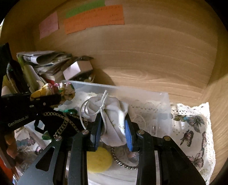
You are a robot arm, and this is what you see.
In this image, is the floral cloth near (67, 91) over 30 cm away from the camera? no
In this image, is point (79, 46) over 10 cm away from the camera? yes
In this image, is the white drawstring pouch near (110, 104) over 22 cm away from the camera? no
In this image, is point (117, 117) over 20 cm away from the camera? no
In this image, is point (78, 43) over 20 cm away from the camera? yes
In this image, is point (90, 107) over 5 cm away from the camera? yes
